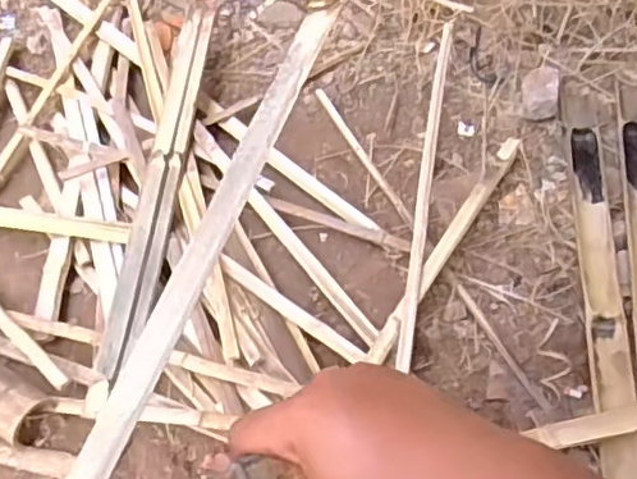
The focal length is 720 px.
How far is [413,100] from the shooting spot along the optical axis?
130.4 cm

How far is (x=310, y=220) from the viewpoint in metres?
1.07

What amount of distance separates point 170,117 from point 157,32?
31.1 cm

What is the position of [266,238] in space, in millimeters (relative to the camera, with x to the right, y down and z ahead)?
(-77, -1, 1084)

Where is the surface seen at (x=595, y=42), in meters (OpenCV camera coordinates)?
(0.516, -0.365, 1.323)

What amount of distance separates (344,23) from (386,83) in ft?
0.58

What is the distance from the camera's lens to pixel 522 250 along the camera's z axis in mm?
1069

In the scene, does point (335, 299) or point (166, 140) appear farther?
point (166, 140)

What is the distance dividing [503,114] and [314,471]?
1.04 metres

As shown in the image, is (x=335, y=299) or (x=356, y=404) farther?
(x=335, y=299)

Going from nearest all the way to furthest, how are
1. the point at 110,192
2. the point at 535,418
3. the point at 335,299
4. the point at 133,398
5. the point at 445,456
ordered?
the point at 445,456 → the point at 133,398 → the point at 535,418 → the point at 335,299 → the point at 110,192

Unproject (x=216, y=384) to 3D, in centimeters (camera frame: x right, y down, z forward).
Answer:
(-12.6, 18.1, 90.6)

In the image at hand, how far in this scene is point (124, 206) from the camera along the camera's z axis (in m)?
1.11

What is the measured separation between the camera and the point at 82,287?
1.05 metres

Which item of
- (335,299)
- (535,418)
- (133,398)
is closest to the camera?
(133,398)

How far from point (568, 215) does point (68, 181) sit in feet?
2.54

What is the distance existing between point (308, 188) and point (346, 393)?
801mm

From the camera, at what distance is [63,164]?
1.20m

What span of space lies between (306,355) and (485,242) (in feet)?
1.12

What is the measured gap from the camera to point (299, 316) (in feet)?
3.15

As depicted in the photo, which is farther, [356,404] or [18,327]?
[18,327]

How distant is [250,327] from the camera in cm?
96.9

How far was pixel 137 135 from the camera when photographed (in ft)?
3.87
